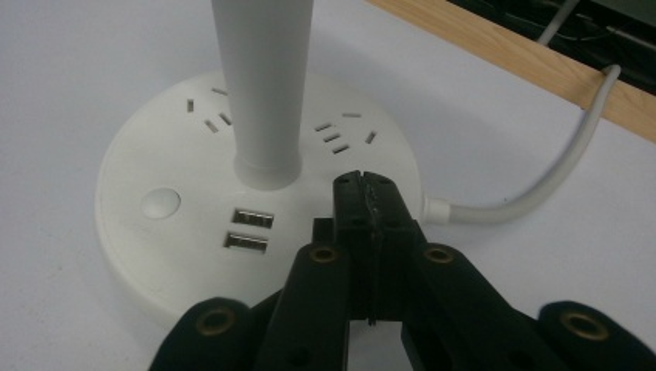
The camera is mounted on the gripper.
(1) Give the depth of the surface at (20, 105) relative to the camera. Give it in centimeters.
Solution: 16.0 centimeters.
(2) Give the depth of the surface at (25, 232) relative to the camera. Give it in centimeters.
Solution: 12.7 centimeters.
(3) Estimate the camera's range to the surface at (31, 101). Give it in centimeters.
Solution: 16.2 centimeters.
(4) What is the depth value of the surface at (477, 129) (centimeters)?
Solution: 19.0 centimeters.
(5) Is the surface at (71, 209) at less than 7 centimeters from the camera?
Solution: No.
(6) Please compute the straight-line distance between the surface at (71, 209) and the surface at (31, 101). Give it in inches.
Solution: 2.8 inches.
